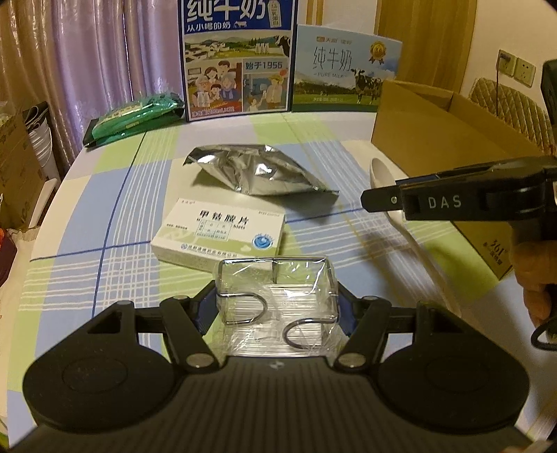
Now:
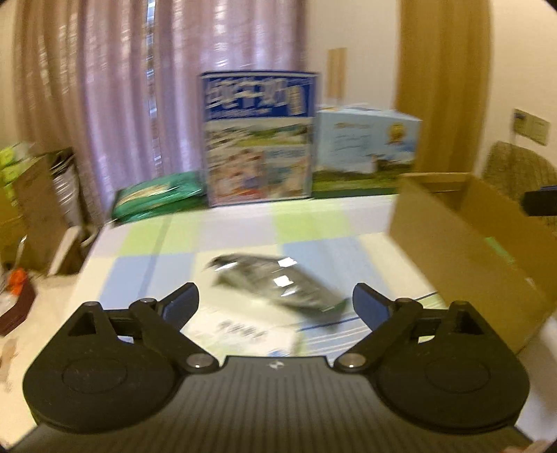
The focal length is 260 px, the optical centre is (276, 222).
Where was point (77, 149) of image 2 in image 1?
[50, 103]
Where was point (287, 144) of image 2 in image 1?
[266, 55]
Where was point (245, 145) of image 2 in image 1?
[224, 57]
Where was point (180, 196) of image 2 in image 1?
[156, 113]
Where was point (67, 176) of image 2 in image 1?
[42, 129]
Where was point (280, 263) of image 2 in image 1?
[263, 149]
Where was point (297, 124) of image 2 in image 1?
[275, 36]
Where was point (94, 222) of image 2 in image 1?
hidden
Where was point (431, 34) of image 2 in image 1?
out of view
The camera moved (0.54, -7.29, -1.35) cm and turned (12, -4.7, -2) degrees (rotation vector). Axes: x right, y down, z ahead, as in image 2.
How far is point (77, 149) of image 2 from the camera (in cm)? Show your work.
Match in image 1: (50, 103)
Lens distortion: too large to triangulate
Depth by eye ≈ 110.3 cm
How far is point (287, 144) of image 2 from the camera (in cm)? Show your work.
Match in image 1: (266, 55)
Lens distortion: too large to triangulate
Depth by eye ≈ 50.7 cm
